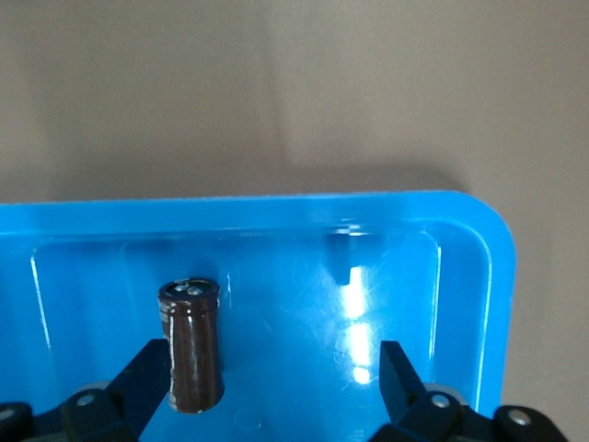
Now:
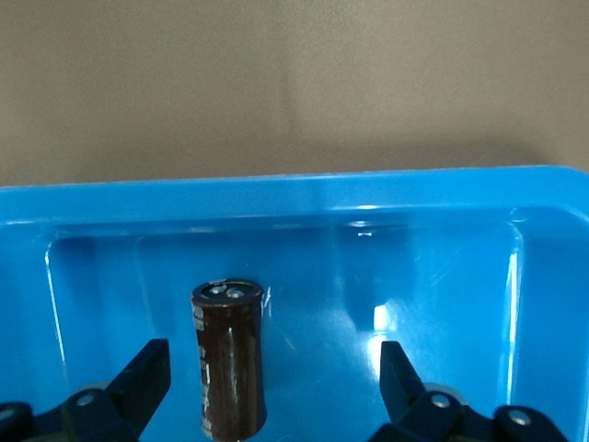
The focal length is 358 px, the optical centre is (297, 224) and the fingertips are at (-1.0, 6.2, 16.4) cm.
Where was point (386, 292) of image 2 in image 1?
[328, 287]
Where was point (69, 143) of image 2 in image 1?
[50, 162]
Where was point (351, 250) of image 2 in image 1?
[298, 252]
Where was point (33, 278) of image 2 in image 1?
[21, 278]
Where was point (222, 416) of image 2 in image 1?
[184, 392]
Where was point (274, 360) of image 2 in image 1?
[230, 344]
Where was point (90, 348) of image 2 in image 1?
[73, 335]
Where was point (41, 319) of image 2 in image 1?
[27, 311]
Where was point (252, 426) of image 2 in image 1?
[211, 400]
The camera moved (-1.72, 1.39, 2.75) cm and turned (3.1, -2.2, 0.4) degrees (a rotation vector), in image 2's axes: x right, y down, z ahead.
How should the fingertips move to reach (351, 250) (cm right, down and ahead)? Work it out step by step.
Same point in image 1: (298, 252)
Lens distortion: small
Corrected for the turn = (298, 252) rotated by (-3.1, 2.2, -0.4) degrees = (312, 272)
Shift in x = 312 - 351 = -39 px
Pixels from centre = 312 - 297 = 15 px
Depth = (focal length × move right - pixels from centre × move ahead) / shift = (358 × (-1.72) - 15 × 2.75) / (-39) = (-615.76 - 41.25) / (-39) = -657.01 / (-39) = 16.8 cm
Right of the camera = (x - centre x) × depth / focal length = (351 - 297) × 16.8 / 358 = 2.5 cm
Down from the camera = (y - centre y) × depth / focal length = (250 - 224) × 16.8 / 358 = 1.2 cm
From the fingertips = (right, down, depth) - fingertips = (2.5, 1.2, 16.8) - (-1.0, 6.2, 16.4) = (3.5, -5.0, 0.4) cm
Between the fingers? no
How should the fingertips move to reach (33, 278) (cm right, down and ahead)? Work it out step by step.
Same point in image 1: (21, 278)
Lens distortion: small
Corrected for the turn = (21, 278) rotated by (-3.1, 2.2, -0.4) degrees = (40, 298)
Shift in y = 298 - 278 = 20 px
Pixels from centre = 298 - 224 = 74 px
Depth = (focal length × move down - pixels from centre × move ahead) / shift = (358 × 1.39 - 74 × 2.75) / 20 = (497.62 - 203.5) / 20 = 294.12 / 20 = 14.7 cm
Right of the camera ≈ -11.0 cm
Down from the camera ≈ 2.2 cm
From the fingertips = (right, down, depth) - fingertips = (-11.0, 2.2, 14.7) - (-1.0, 6.2, 16.4) = (-10.0, -4.0, -1.7) cm
Between the fingers? no
